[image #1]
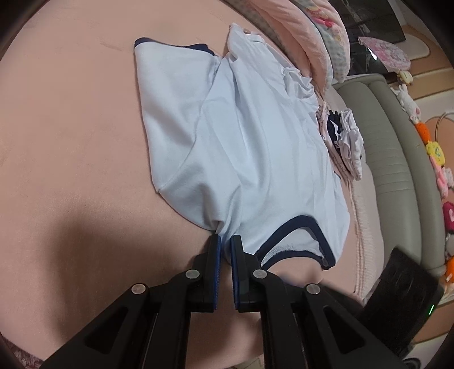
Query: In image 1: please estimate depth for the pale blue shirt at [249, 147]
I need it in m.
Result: 0.156 meters
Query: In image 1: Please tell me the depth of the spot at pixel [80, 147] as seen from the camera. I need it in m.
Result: 0.080 meters
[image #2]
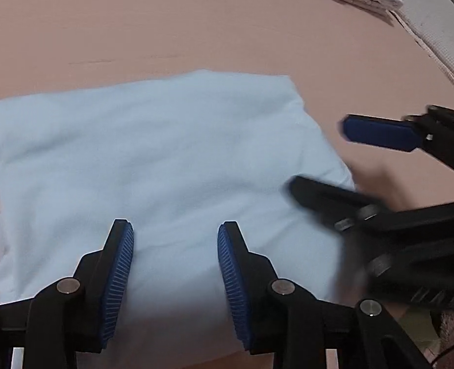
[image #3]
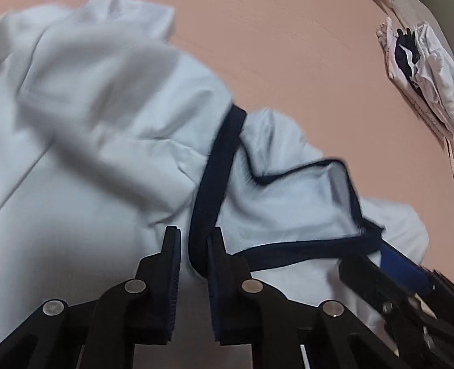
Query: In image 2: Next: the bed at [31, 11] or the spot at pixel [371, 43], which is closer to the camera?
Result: The bed at [31, 11]
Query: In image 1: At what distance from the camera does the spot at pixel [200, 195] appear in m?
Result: 0.115 meters
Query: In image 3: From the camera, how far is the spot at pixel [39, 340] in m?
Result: 0.050 meters
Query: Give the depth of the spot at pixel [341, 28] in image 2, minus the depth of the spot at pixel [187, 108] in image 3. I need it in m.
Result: 0.218 meters
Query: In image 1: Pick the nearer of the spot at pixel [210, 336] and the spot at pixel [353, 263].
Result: The spot at pixel [210, 336]
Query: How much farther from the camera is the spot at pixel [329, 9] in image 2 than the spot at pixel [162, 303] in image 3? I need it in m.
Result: 0.332 meters
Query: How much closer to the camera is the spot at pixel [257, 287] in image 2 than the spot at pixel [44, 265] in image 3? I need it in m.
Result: 0.040 meters
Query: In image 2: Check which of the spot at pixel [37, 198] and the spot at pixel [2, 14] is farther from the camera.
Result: The spot at pixel [2, 14]
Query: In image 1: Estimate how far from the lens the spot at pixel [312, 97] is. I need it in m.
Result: 0.386 meters
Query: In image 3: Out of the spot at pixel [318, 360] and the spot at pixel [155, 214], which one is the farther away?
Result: The spot at pixel [155, 214]
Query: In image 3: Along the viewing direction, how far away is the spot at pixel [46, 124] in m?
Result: 0.128 meters
